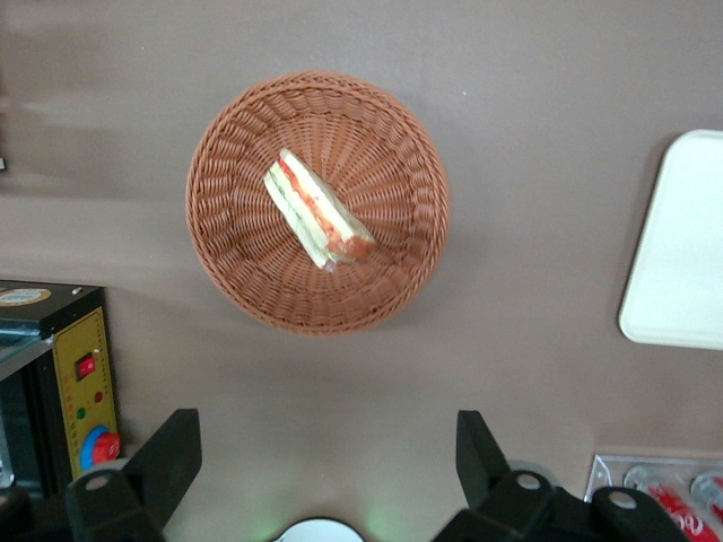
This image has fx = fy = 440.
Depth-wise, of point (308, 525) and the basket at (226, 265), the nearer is the basket at (226, 265).
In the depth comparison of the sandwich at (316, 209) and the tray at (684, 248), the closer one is the sandwich.
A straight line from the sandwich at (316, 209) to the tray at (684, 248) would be 459 mm long.
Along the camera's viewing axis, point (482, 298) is 570 mm out.
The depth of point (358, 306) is 538 mm.
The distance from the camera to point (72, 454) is 526 mm.
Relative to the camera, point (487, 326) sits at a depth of 581 mm.
